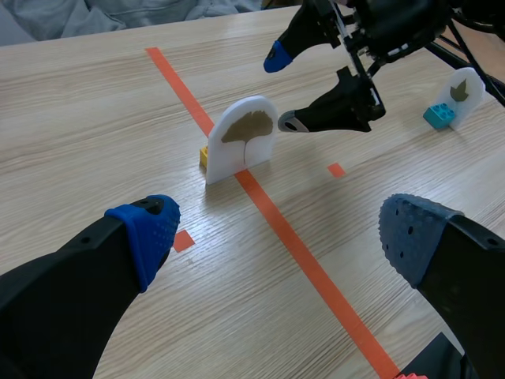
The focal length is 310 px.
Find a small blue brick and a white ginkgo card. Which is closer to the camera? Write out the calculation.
Small blue brick: at (439, 114), depth: about 48.2 cm
White ginkgo card: at (242, 136), depth: about 33.2 cm
Depths: 33.2 < 48.2
Answer: white ginkgo card
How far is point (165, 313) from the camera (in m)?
0.273
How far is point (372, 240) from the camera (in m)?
0.354
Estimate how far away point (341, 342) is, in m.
0.284
